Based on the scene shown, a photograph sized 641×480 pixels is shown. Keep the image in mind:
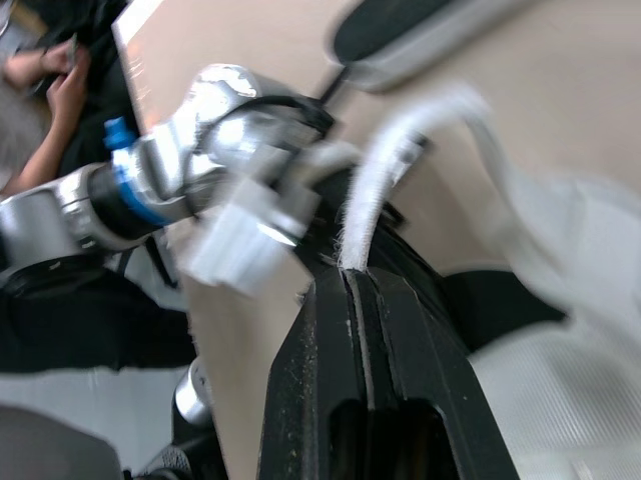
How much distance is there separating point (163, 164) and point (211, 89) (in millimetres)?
59

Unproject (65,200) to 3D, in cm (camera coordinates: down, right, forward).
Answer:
(-3.1, -17.6, 26.6)

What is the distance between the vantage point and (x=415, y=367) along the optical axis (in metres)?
0.060

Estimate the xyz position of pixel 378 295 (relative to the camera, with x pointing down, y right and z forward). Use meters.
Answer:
(0.009, 0.011, 0.073)

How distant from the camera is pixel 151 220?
0.273 m

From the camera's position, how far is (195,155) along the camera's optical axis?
227 mm

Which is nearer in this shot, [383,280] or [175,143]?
[383,280]

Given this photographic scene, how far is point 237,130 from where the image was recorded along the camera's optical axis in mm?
199

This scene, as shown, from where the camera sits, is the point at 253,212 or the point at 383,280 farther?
the point at 253,212

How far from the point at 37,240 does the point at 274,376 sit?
0.904 ft

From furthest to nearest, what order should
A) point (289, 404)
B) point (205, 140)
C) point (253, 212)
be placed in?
point (205, 140), point (253, 212), point (289, 404)

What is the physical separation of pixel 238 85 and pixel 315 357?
7.42 inches

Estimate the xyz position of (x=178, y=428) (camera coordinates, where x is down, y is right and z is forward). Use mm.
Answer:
(194, -150, 412)

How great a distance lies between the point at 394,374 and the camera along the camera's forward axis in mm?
59

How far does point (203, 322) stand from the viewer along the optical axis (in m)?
0.340

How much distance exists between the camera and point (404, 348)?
0.204ft

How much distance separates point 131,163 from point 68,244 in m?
0.078

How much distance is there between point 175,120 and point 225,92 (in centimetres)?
4.7

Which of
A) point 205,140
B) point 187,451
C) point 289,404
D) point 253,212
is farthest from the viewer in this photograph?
point 187,451

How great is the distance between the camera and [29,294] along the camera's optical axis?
27.6cm

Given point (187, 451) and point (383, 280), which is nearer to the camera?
point (383, 280)

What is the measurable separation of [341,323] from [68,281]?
290 mm

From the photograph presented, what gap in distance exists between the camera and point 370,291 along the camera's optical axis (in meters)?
0.074
